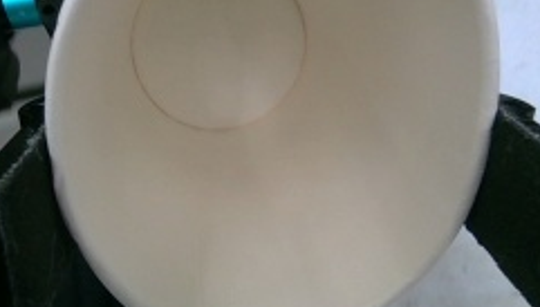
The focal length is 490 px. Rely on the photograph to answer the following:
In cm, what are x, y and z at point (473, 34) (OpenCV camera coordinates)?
(4.0, -2.3, 9.8)

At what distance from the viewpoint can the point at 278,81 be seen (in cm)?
15.6

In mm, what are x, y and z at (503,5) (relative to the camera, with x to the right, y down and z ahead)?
(208, -133, 451)

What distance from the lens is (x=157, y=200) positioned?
0.383 ft

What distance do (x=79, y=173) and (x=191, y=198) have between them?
1.71 inches

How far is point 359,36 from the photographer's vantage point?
0.127 m

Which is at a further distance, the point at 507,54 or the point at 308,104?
the point at 507,54

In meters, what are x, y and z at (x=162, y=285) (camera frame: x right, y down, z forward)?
(-0.022, 0.027, 0.098)

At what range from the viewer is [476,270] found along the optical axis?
10.98 inches

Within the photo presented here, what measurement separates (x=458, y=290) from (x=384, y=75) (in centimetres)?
18.9

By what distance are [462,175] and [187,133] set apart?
3.22 inches

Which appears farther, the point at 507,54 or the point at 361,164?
the point at 507,54

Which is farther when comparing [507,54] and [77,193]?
[507,54]

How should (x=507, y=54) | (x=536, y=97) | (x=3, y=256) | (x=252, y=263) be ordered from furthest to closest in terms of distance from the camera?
1. (x=507, y=54)
2. (x=536, y=97)
3. (x=252, y=263)
4. (x=3, y=256)

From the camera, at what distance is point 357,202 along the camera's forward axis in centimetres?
12.7

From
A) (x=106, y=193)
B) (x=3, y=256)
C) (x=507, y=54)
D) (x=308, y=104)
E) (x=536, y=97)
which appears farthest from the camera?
(x=507, y=54)

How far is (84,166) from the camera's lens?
9.1cm

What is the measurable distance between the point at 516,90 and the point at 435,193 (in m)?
0.308

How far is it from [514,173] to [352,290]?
0.134 feet

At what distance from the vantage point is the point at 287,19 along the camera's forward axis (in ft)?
0.467

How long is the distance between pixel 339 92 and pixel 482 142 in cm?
4.9

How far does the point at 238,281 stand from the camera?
0.113m

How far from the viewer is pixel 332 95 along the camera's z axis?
5.65 inches
